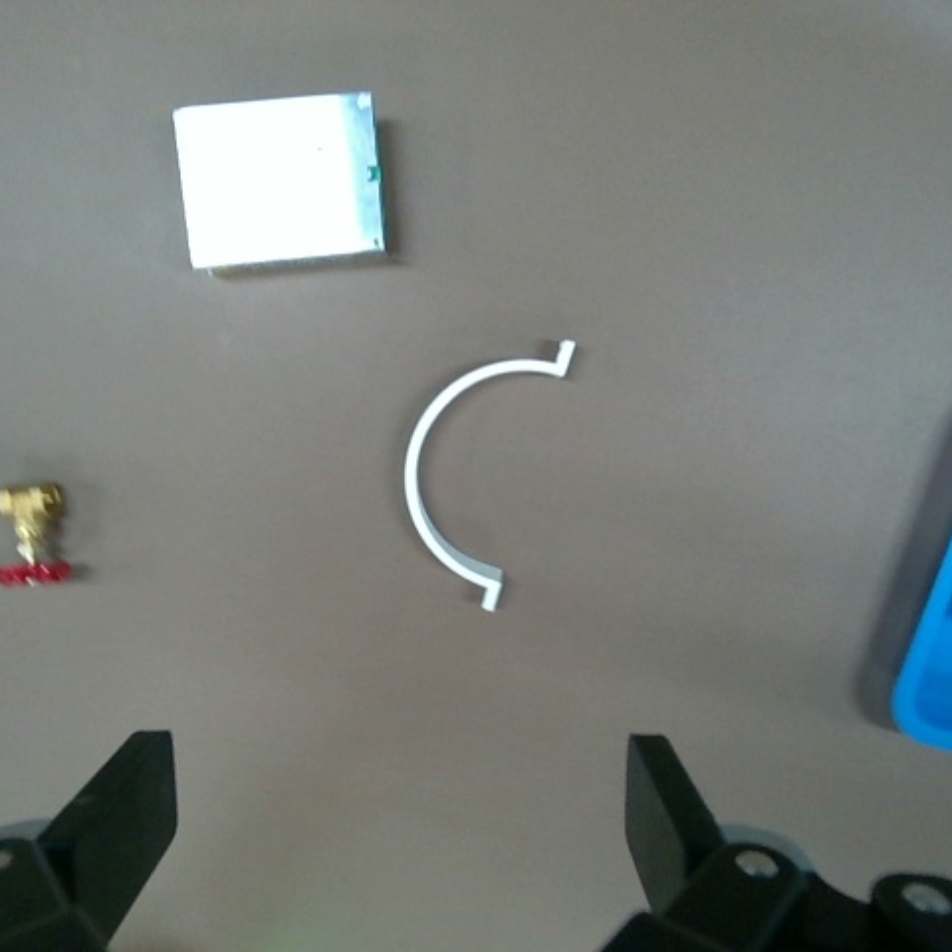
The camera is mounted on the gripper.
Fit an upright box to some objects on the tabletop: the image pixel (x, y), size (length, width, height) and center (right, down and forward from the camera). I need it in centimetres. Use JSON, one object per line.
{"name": "white curved plastic part", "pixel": [484, 576], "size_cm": [19.7, 9.3, 2.6], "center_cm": [-0.3, -0.9, 55.3]}

